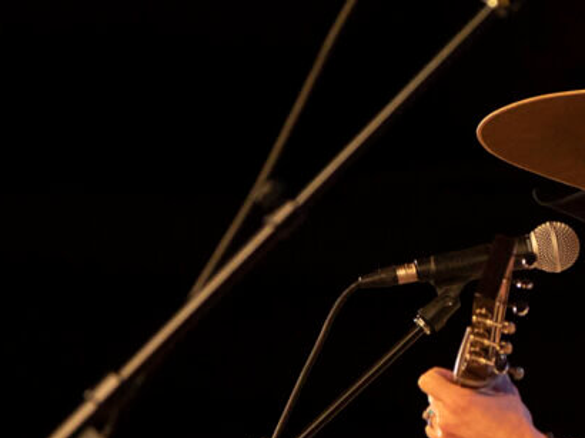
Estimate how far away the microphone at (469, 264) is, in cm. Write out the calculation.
Opposite edges: (359, 279), (579, 256)
Physical size parallel to the image plane ~ 23.1 cm
Size in the image = sqrt((579 - 359)**2 + (279 - 256)**2) = 221 px
Focal length ~ 5910 px
Distance = focal length * physical size / size in the image = 5910 * 23.1 / 221 = 617.7 cm
